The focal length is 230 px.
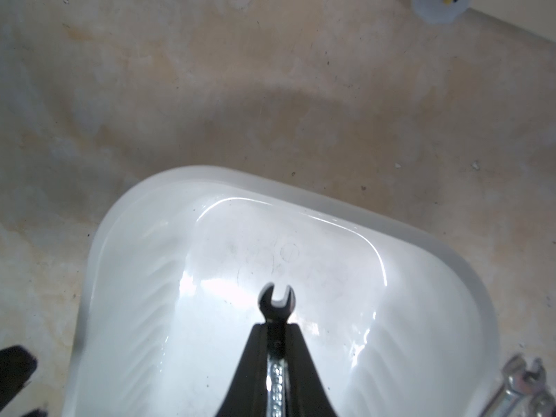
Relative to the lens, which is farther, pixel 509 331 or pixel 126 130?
pixel 509 331

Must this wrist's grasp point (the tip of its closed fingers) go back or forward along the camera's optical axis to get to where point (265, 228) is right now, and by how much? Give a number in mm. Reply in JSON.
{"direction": "forward", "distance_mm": 54}

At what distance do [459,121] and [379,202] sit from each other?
6.1 centimetres

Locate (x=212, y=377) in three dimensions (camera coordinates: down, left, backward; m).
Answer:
(0.112, 0.047, -0.164)

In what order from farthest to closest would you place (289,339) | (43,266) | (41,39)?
1. (43,266)
2. (41,39)
3. (289,339)

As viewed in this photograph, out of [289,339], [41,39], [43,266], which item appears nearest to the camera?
[289,339]

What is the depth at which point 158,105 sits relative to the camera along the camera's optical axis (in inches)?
5.44

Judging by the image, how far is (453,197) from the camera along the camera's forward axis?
150 millimetres

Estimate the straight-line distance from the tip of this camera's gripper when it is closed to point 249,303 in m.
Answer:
0.063

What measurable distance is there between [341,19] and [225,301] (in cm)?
17.4

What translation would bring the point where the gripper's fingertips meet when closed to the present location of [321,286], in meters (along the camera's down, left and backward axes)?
(-0.003, -0.033, -0.057)

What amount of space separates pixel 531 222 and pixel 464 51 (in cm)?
10.4

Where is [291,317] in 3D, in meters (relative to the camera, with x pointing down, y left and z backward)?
(0.066, -0.008, -0.155)

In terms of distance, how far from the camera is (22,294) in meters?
0.156

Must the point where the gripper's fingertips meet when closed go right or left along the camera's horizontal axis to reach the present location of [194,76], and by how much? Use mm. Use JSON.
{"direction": "left", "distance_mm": 44}

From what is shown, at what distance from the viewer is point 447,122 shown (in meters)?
0.143

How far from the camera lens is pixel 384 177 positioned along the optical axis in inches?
5.78

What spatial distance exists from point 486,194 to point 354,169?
0.081m

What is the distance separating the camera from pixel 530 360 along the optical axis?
0.548 ft

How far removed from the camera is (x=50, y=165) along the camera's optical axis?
0.143m

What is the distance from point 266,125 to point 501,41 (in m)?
0.135

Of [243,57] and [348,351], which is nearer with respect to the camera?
[243,57]

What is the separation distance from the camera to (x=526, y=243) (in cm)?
15.5

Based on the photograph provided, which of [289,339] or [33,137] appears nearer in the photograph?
[289,339]

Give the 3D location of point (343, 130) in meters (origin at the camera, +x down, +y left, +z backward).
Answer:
(-0.044, -0.039, -0.142)

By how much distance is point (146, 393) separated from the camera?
6.38 inches

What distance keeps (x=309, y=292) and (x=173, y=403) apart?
0.421 ft
